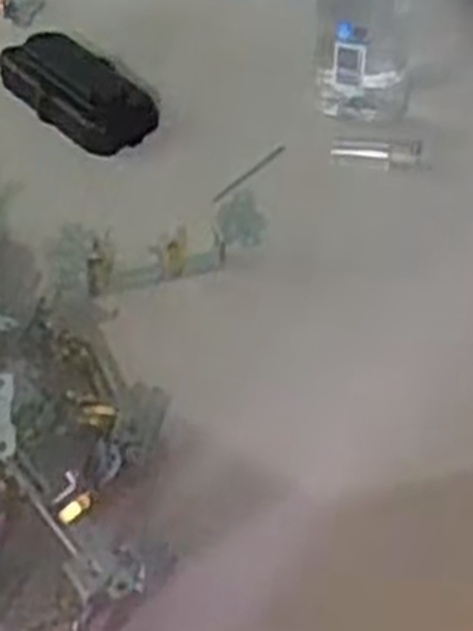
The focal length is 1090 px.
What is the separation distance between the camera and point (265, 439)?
0.497m

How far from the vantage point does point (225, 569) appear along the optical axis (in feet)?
1.486

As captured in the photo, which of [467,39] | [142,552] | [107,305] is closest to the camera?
[142,552]

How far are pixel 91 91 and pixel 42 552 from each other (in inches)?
11.68

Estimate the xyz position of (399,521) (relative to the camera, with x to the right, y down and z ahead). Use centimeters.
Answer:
(7.0, 8.8, 46.7)

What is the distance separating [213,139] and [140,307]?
125 millimetres

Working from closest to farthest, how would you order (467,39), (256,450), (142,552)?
(142,552), (256,450), (467,39)

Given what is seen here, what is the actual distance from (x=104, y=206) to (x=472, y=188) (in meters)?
0.210

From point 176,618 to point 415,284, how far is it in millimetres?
220

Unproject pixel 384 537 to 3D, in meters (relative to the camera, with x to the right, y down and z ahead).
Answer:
(0.063, 0.094, 0.459)

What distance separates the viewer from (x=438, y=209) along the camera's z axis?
0.607 meters

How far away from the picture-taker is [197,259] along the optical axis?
0.578m

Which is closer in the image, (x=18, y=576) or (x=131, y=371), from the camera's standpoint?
(x=18, y=576)

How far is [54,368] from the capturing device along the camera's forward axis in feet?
1.715

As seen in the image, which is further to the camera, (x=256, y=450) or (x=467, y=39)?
(x=467, y=39)

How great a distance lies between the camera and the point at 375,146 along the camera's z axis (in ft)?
2.080

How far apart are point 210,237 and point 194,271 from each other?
0.020 meters

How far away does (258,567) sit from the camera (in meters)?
0.452

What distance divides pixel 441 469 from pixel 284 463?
7.0 centimetres

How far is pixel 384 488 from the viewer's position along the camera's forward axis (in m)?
0.478

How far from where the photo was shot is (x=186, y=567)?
45.2 cm

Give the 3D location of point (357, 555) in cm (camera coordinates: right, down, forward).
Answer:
(5.0, 10.0, 45.3)

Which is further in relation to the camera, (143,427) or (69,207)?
(69,207)
